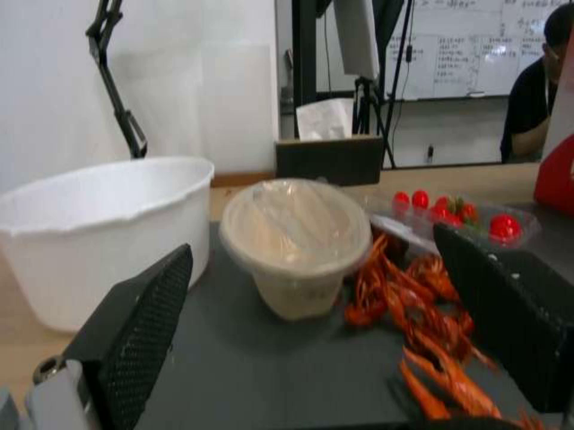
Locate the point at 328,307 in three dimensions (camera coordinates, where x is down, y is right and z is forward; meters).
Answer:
(0.064, 0.040, 0.276)

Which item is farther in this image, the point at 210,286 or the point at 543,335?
the point at 210,286

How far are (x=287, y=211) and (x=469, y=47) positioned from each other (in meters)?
2.591

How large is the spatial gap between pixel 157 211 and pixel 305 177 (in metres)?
0.397

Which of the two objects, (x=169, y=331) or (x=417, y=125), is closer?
(x=169, y=331)

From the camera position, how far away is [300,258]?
0.232 meters

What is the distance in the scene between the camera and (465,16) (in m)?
2.212

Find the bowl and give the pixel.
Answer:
(296, 240)

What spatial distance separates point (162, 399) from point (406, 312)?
20.6cm

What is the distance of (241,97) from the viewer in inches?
25.57

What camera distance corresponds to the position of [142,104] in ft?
2.266

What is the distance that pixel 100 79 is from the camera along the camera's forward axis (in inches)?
26.40

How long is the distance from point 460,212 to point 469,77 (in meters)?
2.428

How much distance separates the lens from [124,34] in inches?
25.76

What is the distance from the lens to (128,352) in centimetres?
7.6

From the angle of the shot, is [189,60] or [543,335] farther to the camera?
[189,60]

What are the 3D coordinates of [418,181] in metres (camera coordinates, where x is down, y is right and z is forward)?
(-0.061, 0.298, 0.657)

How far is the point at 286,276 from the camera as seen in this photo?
21.7 cm
